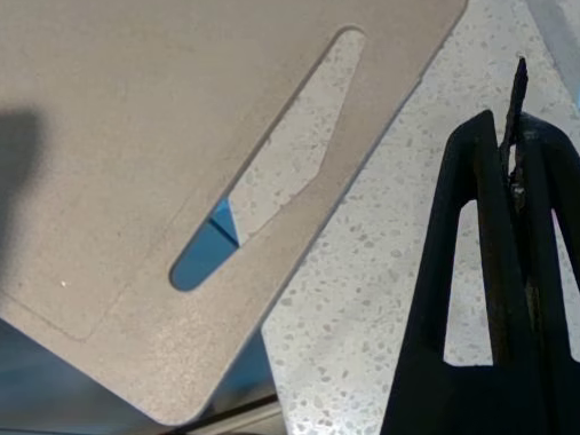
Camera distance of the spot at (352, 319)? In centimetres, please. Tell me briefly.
33.8 centimeters.
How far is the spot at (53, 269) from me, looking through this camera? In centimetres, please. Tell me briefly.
Somewhere near 37.9 centimeters.
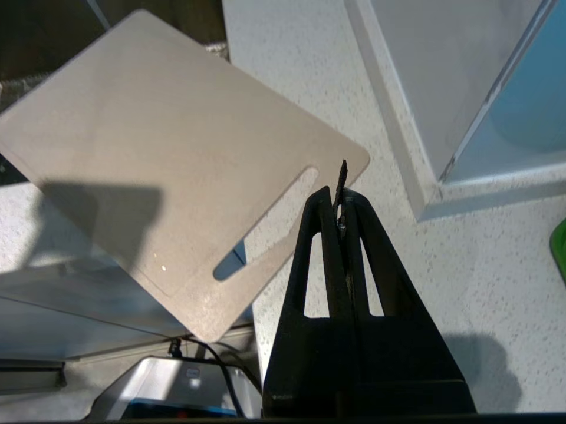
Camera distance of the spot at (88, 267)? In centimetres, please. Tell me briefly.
42.7 centimeters.
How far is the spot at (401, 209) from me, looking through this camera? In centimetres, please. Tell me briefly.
Somewhere near 38.6 centimeters.
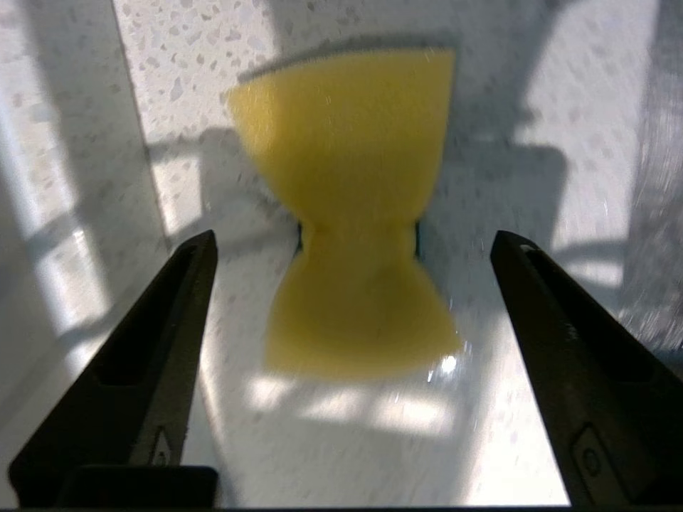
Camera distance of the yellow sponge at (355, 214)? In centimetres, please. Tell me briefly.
13.8 centimeters.
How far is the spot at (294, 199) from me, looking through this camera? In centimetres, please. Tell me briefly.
Somewhere near 14.1 centimeters.
